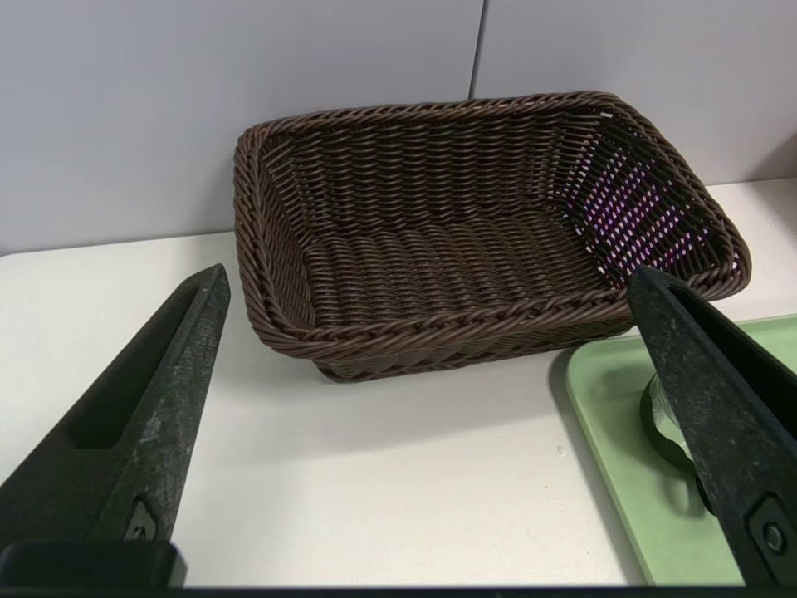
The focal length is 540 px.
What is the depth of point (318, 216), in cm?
42.8
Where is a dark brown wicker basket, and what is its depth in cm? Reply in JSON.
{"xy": [486, 231], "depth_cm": 45.0}
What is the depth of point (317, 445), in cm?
33.9
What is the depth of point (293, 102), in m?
0.377
